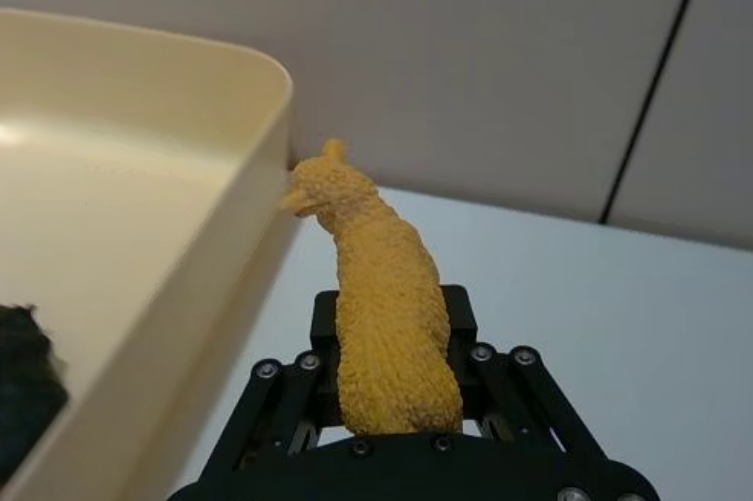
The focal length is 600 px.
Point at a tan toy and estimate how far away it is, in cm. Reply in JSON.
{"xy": [397, 387], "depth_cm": 13.2}
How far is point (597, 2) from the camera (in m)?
0.285
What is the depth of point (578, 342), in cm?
29.3
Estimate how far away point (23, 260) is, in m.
0.308
